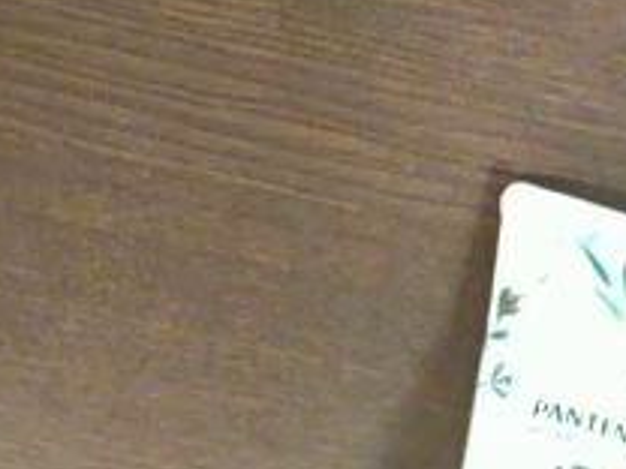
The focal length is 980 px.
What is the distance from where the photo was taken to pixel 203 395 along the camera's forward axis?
33.4 cm

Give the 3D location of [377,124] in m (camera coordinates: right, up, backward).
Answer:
(0.020, 0.037, -0.332)

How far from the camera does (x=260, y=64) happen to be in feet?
1.076

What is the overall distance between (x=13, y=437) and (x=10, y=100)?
11.7 cm

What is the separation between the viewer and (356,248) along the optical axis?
0.334 meters

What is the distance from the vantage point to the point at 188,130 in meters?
0.328

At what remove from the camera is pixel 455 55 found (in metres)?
0.332

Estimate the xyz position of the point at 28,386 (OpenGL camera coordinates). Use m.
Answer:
(-0.099, -0.053, -0.330)

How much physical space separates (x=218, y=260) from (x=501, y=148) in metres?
0.101

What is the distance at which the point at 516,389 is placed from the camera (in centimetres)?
31.5

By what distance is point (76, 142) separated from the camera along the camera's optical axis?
1.067ft

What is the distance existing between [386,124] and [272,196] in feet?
0.147

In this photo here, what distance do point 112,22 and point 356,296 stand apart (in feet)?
0.406

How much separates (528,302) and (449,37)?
0.090 m

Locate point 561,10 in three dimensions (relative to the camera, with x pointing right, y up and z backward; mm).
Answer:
(79, 73, -333)

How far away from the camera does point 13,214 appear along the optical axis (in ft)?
1.067

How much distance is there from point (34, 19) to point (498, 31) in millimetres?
154

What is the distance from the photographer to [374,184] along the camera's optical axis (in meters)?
0.333
